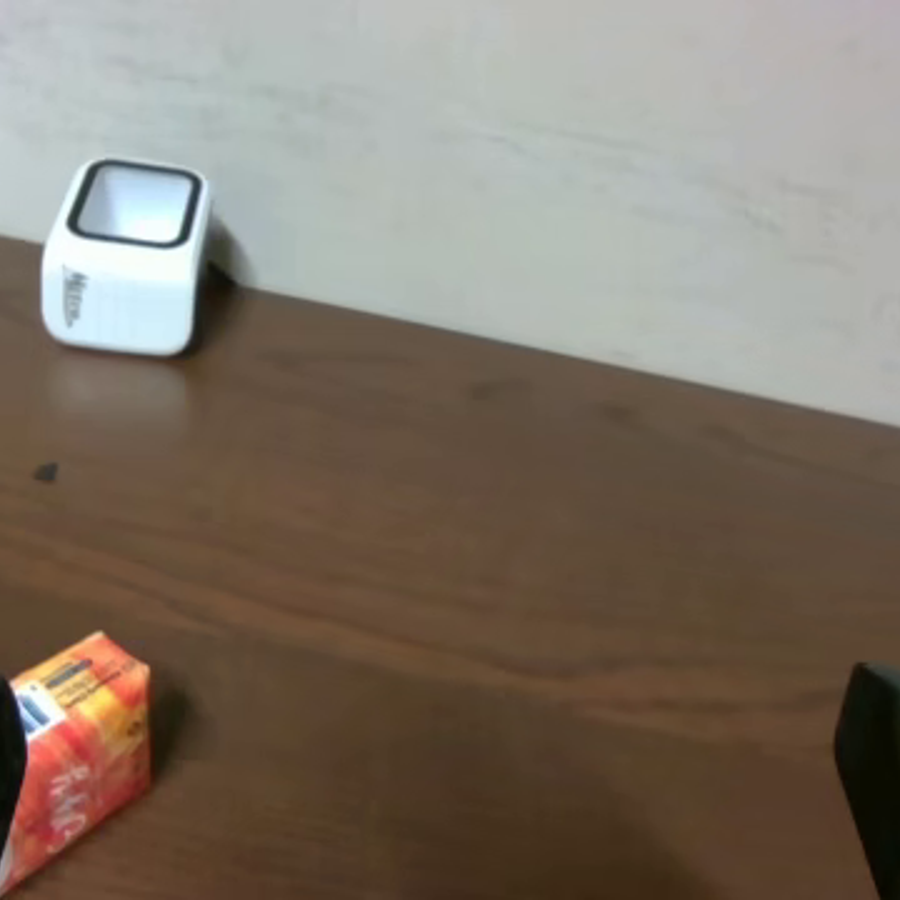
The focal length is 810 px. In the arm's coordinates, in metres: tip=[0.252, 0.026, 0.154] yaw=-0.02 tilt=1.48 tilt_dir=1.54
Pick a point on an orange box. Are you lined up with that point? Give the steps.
Orange box: at (83, 691)
Going straight down, the gripper lands: below the image
Error right in the image ≈ -0.078 m
Error up in the image ≈ 0.094 m
Image right, in the arm's axes = (cos(yaw), sin(yaw)) = (cos(-0.02), sin(-0.02)) = (1.000, -0.020)
Image up, in the arm's axes = (-sin(yaw), cos(yaw)) = (0.020, 1.000)
Move = error right * image right + error up * image up = -0.078 * (1.000, -0.020) + 0.094 * (0.020, 1.000) = (-0.076, 0.096) m
Goal = tip + move = (0.252, 0.026) + (-0.076, 0.096) = (0.176, 0.122) m
Distance to move = sqrt((-0.076)^2 + 0.096^2) = 0.122 m
Lined up (within 0.02 m)? 0.122 >= 0.02, so no
